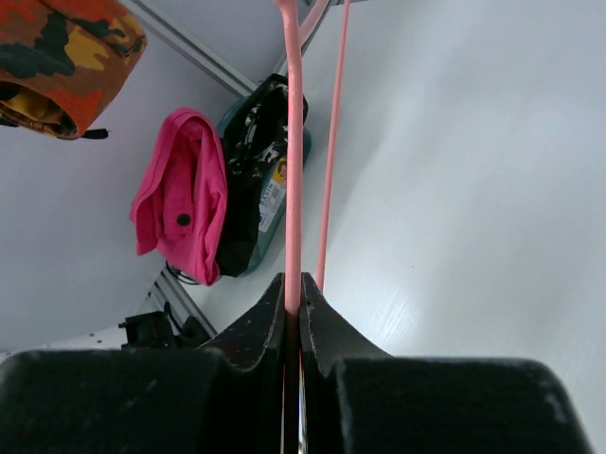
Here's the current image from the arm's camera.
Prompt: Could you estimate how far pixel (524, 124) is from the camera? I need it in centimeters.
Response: 43.3 cm

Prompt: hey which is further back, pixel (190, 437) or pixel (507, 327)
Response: Pixel (507, 327)

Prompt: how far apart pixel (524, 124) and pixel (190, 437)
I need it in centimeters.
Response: 50.6 cm

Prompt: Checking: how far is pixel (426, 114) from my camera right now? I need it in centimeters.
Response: 53.6 cm

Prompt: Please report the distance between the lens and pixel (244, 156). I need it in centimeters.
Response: 57.4 cm

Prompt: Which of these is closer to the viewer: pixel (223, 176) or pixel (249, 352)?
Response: Pixel (249, 352)

